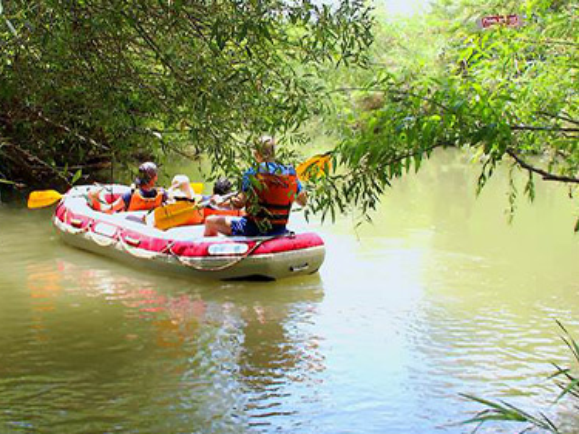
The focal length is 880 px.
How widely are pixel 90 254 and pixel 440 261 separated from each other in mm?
3762

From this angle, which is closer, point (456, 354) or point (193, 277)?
point (456, 354)

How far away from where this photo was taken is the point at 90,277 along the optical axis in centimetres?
845

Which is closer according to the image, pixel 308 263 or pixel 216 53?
pixel 216 53

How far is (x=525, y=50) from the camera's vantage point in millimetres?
4652

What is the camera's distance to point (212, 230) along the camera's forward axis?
27.5 ft

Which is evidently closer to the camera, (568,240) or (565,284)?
(565,284)

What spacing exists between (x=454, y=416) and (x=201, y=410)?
4.81 ft

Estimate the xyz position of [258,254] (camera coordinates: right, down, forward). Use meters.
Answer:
(-0.28, 0.34, 7.96)

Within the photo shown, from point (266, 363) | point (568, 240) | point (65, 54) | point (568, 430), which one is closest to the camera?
point (65, 54)

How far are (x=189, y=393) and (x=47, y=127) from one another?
6.71 feet

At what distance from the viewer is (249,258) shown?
7.96m

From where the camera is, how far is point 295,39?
559 cm

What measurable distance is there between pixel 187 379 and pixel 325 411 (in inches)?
39.3

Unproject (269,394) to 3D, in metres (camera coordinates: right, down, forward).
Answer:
(-0.13, 1.10, 5.44)

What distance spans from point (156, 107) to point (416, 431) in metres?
2.33

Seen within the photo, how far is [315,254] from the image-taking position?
8295mm

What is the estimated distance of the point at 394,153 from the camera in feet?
12.1

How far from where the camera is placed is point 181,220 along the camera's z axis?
8840 millimetres

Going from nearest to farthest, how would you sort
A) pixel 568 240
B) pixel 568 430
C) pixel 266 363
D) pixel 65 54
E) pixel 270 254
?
pixel 65 54, pixel 568 430, pixel 266 363, pixel 270 254, pixel 568 240

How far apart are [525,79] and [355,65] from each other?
0.84m

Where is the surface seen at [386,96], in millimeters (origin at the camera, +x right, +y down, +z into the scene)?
(420, -521, 3814)

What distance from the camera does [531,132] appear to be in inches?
157
